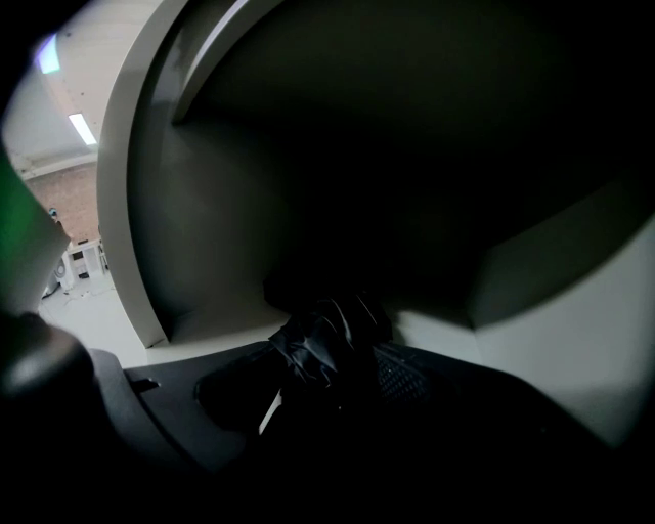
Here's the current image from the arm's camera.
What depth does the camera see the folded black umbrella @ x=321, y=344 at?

~2.9in.

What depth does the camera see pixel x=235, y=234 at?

~6.0in.

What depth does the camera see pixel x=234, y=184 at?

~5.3in.

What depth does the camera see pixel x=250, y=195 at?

~6.1in.

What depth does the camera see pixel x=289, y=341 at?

~3.1in.

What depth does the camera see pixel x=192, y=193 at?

~4.0in.

